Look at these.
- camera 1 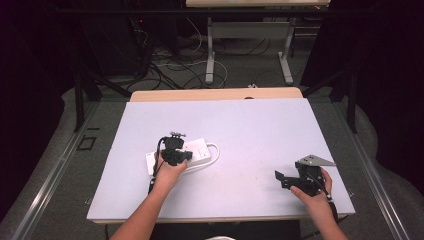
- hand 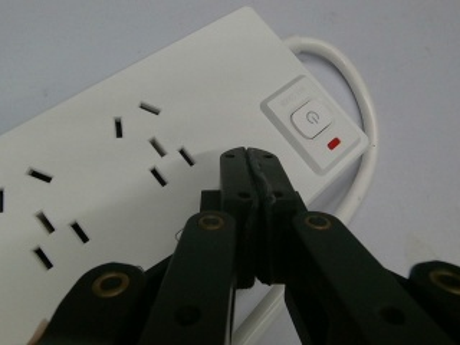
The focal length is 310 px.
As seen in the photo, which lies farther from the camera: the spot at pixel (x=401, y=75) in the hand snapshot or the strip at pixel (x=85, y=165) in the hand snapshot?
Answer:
The spot at pixel (x=401, y=75) in the hand snapshot
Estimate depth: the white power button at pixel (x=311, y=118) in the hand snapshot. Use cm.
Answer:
~12.7 centimeters
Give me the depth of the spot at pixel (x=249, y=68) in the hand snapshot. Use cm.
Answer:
~13.0 centimeters
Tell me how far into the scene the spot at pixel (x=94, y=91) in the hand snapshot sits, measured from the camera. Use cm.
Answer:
~11.4 centimeters
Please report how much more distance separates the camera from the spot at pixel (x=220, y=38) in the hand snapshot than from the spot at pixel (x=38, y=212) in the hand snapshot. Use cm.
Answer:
~3.5 centimeters
